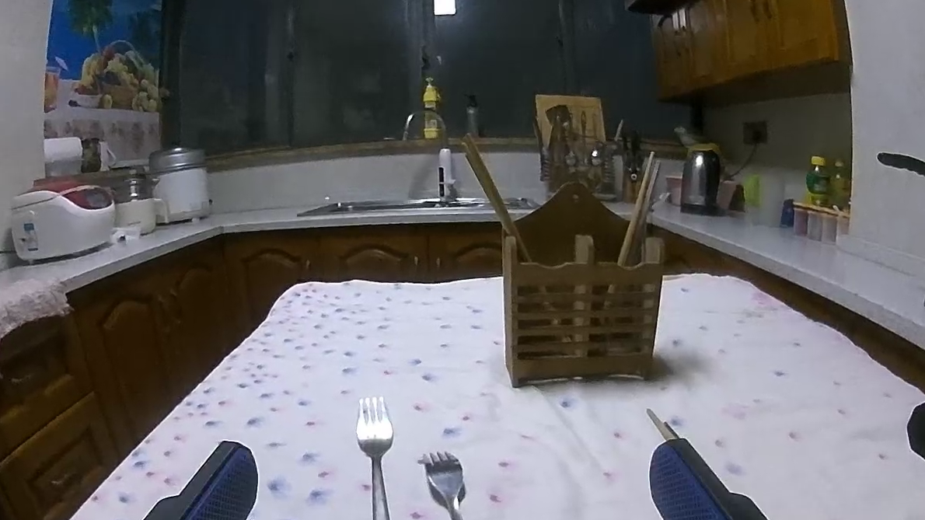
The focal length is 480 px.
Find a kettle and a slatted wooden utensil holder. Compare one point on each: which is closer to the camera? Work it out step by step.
Kettle: at (703, 165), depth ≈ 140.5 cm
Slatted wooden utensil holder: at (582, 316), depth ≈ 42.7 cm
Compare the depths: 42.7 < 140.5
Answer: slatted wooden utensil holder
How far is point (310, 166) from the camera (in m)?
1.942
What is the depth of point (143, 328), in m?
1.053
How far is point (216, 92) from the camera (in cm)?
199.4
